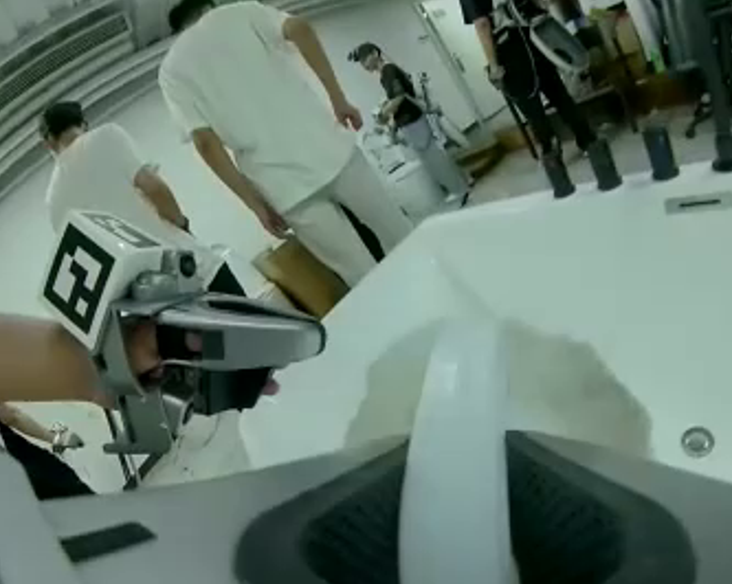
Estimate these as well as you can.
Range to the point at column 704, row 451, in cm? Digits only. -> 37.3
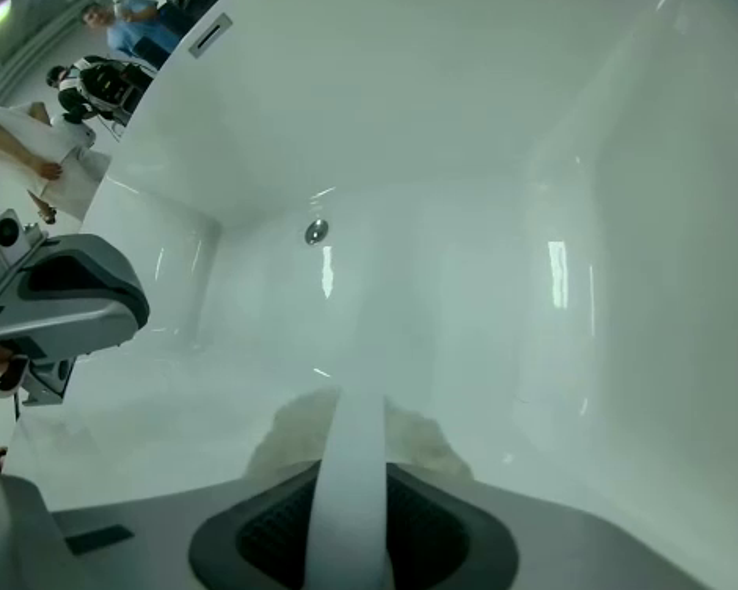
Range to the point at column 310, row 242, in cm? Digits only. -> 55.7
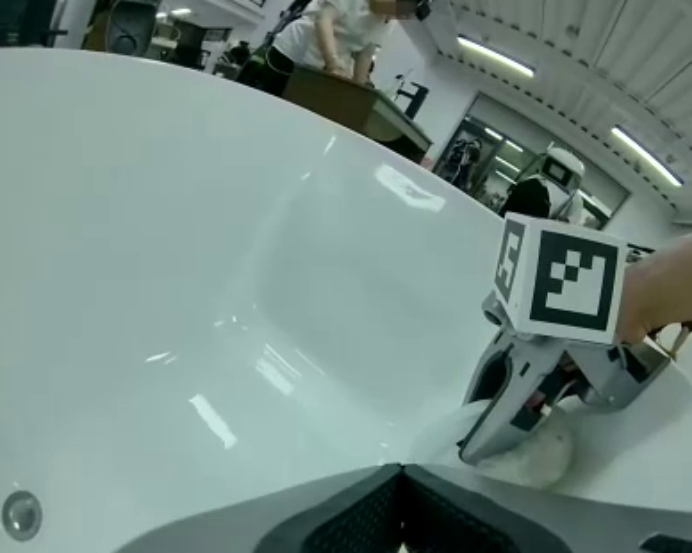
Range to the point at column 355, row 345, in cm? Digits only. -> 53.4
